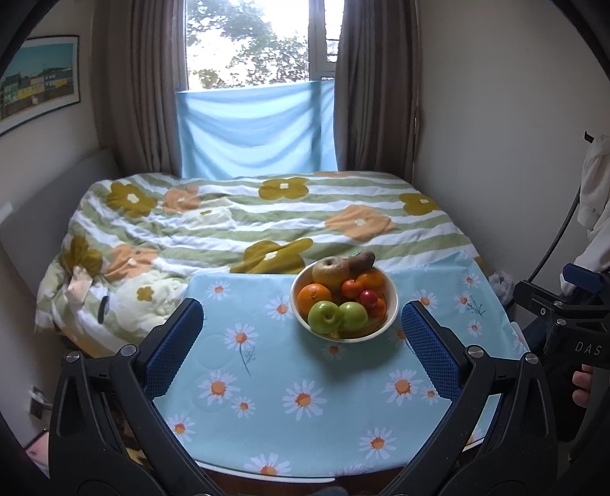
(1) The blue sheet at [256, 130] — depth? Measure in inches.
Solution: In camera coordinates, the blue sheet at [256, 130] has a depth of 58.2 inches.
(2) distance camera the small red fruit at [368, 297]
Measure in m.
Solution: The camera is separated from the small red fruit at [368, 297] by 0.374 metres.
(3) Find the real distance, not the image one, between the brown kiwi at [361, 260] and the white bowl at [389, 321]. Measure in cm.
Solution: The 3D distance between the brown kiwi at [361, 260] and the white bowl at [389, 321] comes to 12.5 centimetres.
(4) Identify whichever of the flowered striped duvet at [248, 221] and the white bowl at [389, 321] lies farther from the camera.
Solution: Checking the flowered striped duvet at [248, 221] against the white bowl at [389, 321], the farther from the camera turns out to be the flowered striped duvet.
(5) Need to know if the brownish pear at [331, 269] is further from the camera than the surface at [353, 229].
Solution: no
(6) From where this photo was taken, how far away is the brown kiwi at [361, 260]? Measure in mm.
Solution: Relative to the camera, the brown kiwi at [361, 260] sits at a depth of 428 millimetres.
